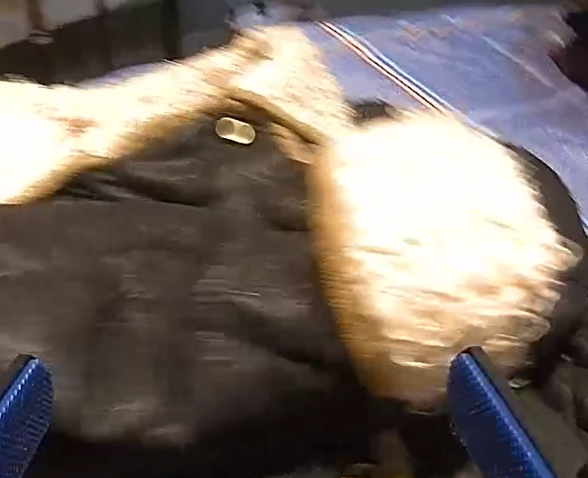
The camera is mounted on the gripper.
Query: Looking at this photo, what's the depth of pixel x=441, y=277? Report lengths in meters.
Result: The camera is 0.158 m from pixel x=441, y=277.
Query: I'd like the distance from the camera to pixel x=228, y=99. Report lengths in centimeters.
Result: Somewhere near 32.6 cm.
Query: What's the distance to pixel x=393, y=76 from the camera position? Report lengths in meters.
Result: Approximately 0.496 m.
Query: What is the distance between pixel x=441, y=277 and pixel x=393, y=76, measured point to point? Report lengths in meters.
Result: ~0.378 m
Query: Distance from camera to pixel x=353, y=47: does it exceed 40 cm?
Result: Yes
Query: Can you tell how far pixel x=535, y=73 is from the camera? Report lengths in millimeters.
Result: Estimated at 526 mm.
